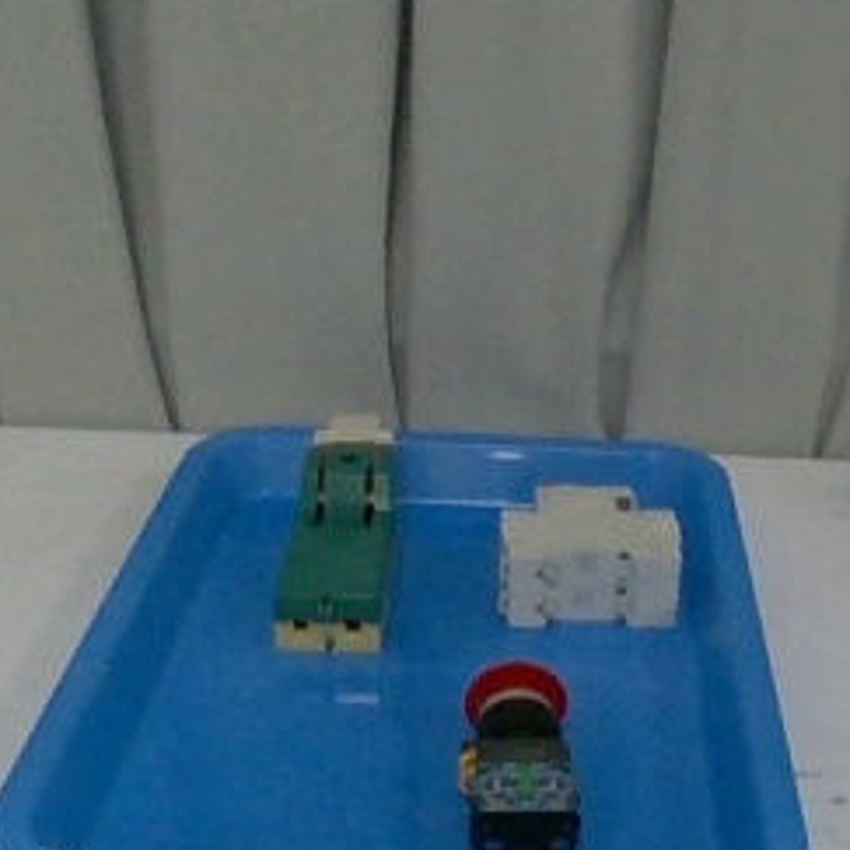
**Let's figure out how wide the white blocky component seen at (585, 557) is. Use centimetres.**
Looks like 7.5 cm.

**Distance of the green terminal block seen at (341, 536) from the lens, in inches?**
It's 23.8 in away.

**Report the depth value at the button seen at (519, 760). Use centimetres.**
47.2 cm from the camera.

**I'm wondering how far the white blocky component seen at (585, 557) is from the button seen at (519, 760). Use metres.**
The distance is about 0.142 m.

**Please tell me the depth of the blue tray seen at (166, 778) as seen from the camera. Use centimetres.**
Around 51.0 cm.

